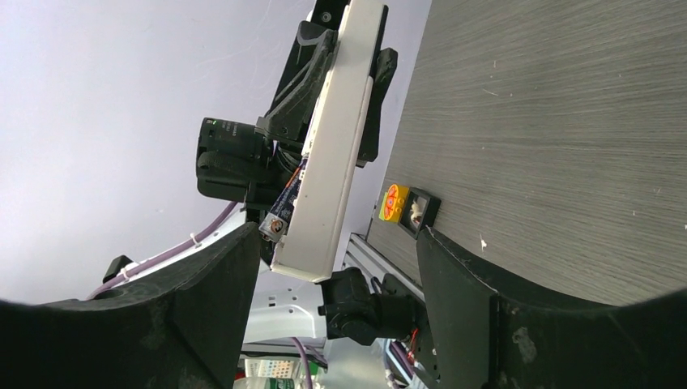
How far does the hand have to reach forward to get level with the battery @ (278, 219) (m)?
0.005
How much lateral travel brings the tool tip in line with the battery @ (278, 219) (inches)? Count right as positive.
-1.0
